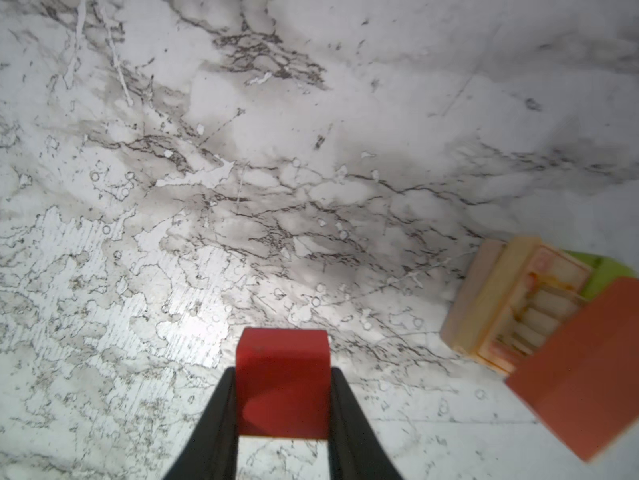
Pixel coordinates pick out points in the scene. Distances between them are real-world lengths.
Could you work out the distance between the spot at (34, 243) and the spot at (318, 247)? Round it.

Approx. 18 centimeters

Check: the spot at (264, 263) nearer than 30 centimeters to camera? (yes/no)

Yes

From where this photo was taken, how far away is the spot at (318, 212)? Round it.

Approx. 16 centimeters

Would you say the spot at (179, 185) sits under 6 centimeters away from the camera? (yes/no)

No

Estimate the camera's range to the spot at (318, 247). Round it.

Approx. 16 centimeters

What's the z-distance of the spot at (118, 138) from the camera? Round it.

Approx. 14 centimeters

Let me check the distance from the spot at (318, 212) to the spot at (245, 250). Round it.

Approx. 5 centimeters

